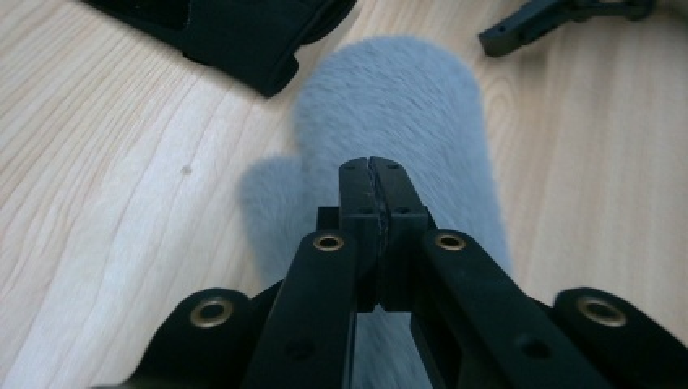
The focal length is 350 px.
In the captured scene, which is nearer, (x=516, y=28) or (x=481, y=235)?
(x=481, y=235)

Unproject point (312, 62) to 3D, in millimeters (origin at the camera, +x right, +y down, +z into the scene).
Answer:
(-16, -68, 181)

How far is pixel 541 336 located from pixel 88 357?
0.14 meters

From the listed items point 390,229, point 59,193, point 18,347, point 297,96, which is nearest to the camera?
point 390,229

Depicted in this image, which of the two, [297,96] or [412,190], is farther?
[297,96]

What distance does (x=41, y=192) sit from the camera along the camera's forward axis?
0.447 feet

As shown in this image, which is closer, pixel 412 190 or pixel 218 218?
pixel 412 190

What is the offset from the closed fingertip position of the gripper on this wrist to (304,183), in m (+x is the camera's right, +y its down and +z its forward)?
(-0.027, -0.006, 0.037)

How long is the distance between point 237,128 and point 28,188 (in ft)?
0.27

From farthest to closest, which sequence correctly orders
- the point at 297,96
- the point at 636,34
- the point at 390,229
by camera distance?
the point at 636,34 → the point at 297,96 → the point at 390,229

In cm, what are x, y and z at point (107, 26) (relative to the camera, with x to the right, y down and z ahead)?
(-11.5, -8.2, 16.9)

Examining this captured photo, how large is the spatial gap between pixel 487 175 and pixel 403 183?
0.293 feet

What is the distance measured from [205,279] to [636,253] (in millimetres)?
199

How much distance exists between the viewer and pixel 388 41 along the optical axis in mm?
186

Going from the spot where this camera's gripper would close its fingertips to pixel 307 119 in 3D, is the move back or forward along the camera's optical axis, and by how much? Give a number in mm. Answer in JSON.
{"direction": "forward", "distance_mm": 52}

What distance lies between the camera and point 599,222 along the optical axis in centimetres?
17.4

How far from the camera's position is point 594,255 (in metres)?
0.17

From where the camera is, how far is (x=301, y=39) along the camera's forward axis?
16.6 cm

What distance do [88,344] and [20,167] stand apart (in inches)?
3.01

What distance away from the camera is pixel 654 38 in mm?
239

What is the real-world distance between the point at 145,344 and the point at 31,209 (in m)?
0.07

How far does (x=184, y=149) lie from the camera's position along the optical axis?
152mm

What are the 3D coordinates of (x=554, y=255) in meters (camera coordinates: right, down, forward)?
(0.097, 0.028, 0.163)

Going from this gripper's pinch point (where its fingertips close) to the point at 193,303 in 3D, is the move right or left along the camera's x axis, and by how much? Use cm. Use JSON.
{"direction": "left", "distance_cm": 3.6}

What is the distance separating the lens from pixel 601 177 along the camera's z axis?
185 millimetres

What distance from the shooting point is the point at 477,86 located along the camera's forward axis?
19.2 centimetres

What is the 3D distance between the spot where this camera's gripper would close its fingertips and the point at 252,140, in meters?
0.07
